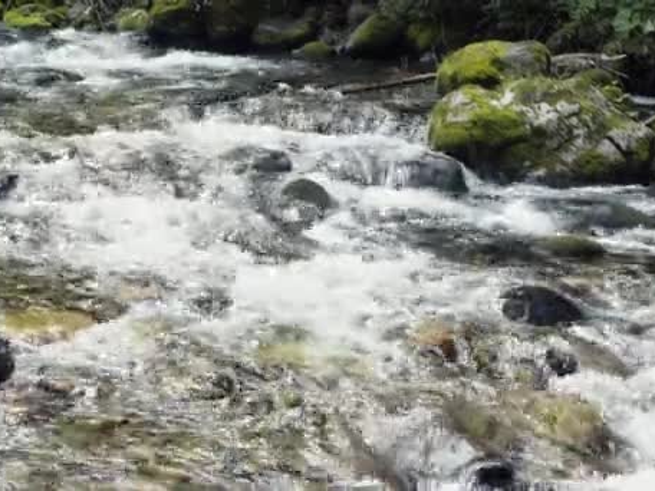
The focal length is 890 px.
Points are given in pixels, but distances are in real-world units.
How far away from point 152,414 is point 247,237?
10.8 ft

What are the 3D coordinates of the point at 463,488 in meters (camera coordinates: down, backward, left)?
(1.19, -4.38, -0.67)

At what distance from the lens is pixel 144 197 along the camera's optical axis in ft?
29.2

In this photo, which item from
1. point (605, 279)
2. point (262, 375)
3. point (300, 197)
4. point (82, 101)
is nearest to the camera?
point (262, 375)

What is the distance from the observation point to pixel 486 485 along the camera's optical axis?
4367mm

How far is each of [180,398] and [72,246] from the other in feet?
9.52

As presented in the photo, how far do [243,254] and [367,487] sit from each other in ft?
11.6

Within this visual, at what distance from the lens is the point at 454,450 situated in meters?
4.71

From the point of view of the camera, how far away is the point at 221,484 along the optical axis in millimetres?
4305

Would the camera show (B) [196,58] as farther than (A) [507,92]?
Yes

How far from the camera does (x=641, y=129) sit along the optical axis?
1018 centimetres

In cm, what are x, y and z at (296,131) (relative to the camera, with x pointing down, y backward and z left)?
(-149, -1166, 40)

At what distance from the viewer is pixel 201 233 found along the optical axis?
318 inches

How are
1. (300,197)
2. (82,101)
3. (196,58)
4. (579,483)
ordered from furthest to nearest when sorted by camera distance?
1. (196,58)
2. (82,101)
3. (300,197)
4. (579,483)

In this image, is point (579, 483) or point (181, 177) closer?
point (579, 483)

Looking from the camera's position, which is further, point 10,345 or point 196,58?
point 196,58

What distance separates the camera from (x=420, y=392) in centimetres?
529

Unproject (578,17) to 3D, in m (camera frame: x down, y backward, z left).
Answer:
(-3.69, -14.49, -4.07)

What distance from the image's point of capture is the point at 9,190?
350 inches

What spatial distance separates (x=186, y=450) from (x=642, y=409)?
8.60 feet

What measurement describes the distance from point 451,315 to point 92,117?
7.33 metres

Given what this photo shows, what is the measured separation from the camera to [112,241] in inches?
303

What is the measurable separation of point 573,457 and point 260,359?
1.99 meters
